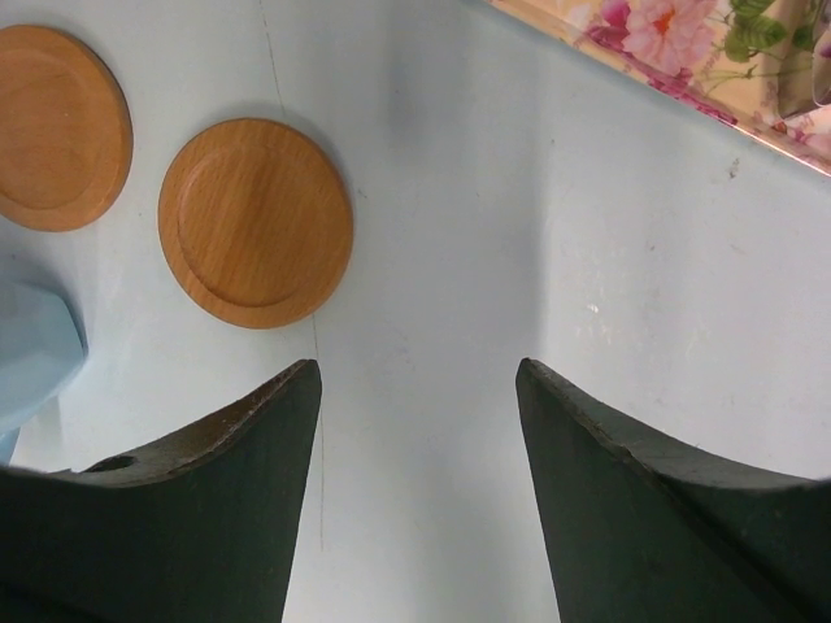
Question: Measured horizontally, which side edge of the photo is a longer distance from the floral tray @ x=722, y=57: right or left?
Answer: left

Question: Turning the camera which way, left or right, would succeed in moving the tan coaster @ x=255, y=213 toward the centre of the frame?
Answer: left

